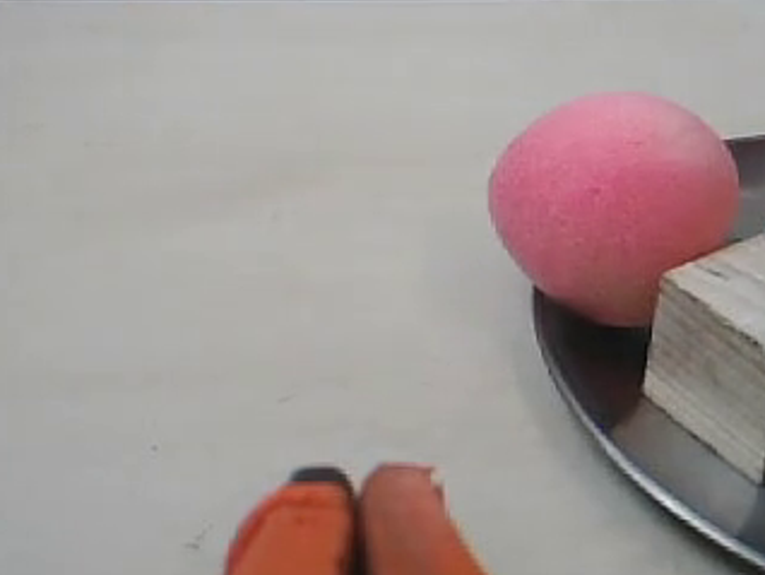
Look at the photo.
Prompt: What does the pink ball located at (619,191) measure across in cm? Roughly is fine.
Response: around 7 cm

